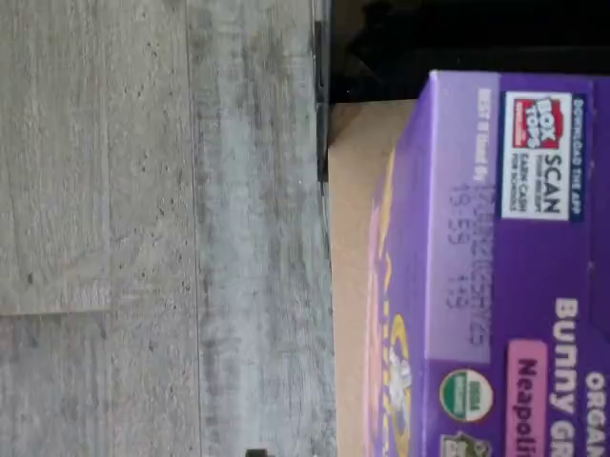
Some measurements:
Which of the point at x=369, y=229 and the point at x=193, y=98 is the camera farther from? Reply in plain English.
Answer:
The point at x=193, y=98 is more distant.
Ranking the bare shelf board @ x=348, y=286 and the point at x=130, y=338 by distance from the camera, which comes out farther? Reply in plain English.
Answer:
I'd go with the point at x=130, y=338.
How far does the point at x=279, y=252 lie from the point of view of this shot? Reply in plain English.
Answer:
It's 38.9 centimetres away.
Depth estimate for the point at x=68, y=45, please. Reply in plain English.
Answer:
Somewhere near 39.8 centimetres.
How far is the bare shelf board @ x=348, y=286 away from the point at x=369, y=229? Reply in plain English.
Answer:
It comes to 3.3 centimetres.
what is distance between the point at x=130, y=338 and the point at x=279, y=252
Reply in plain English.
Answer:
The distance is about 11.4 centimetres.
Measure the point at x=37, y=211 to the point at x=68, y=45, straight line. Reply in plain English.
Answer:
It comes to 11.6 centimetres.
